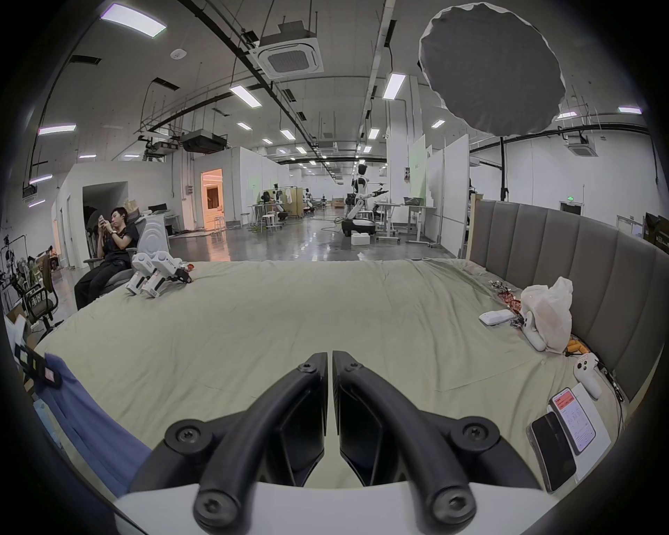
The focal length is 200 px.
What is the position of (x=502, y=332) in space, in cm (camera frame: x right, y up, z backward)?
(45.8, -17.7, -39.3)

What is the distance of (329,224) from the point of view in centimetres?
566.6

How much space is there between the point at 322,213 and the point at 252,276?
6.136m

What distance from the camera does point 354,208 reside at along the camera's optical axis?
13.086 ft

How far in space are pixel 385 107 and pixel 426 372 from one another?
23.562 ft

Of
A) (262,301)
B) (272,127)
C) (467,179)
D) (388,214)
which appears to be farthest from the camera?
(272,127)

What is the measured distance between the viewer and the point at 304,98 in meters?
5.079

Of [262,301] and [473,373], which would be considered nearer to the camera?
[473,373]

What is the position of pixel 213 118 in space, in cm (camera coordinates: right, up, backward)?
(-424.6, 521.3, -472.3)

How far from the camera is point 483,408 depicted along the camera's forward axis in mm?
220

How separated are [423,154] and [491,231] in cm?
325.5

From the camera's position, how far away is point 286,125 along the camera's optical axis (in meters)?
6.006

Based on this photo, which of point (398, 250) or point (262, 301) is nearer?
point (262, 301)

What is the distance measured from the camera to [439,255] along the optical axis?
282.1 centimetres

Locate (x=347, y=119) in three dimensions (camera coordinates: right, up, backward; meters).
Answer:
(0.464, 5.566, -6.099)

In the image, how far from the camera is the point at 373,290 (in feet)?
2.263

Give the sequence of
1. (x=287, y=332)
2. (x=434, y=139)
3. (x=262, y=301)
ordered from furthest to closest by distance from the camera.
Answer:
(x=434, y=139), (x=262, y=301), (x=287, y=332)

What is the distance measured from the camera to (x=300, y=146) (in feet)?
21.440

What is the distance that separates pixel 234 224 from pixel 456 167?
6.782m

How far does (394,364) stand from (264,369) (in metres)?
0.262

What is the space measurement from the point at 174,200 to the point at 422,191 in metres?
7.897

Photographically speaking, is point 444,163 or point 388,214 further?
point 388,214

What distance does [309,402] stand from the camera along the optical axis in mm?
72
